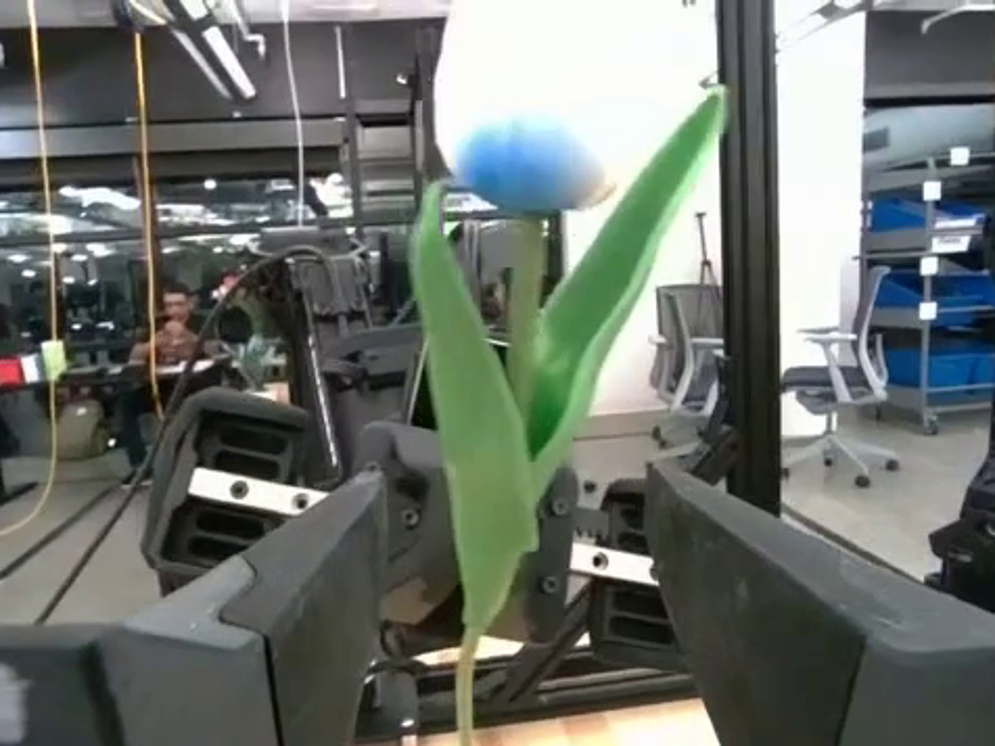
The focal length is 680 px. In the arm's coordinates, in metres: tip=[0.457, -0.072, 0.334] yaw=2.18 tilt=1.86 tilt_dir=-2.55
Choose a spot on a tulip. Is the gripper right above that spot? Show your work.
Tulip: at (506, 155)
Spot straight below the gripper: (522, 500)
Error right in the image ≈ 0.000 m
Error up in the image ≈ -0.016 m, ignoring height (the point only appears above the landing spot because of the viewpoint)
Image right, in the arm's axes = (cos(yaw), sin(yaw)) = (cos(2.18), sin(2.18)) = (-0.572, 0.820)
Image up, in the arm's axes = (-sin(yaw), cos(yaw)) = (-0.820, -0.572)
Move = error right * image right + error up * image up = 0.000 * (-0.572, 0.820) + (-0.016) * (-0.820, -0.572) = (0.013, 0.009) m
Target = tip + move = (0.457, -0.072) + (0.013, 0.009) = (0.470, -0.063) m
Distance to move = sqrt(0.013^2 + 0.009^2) = 0.016 m
Lined up (within 0.02 m)? 0.016 < 0.02, so yes
